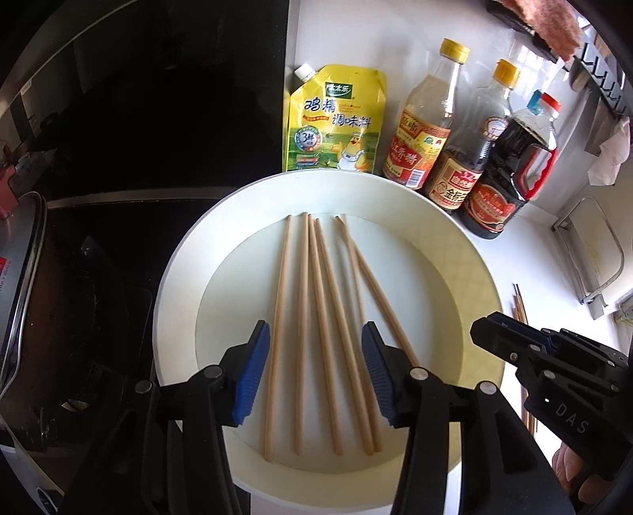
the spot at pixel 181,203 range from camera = 0.296 metres
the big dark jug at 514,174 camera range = 0.235 metres
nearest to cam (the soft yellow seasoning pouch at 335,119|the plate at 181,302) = the plate
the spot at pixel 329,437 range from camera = 0.158 metres
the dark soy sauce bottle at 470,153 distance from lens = 0.245 metres
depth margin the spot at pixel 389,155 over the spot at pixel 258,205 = 0.062 metres
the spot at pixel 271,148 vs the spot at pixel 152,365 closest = the spot at pixel 152,365
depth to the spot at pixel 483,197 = 0.286 metres
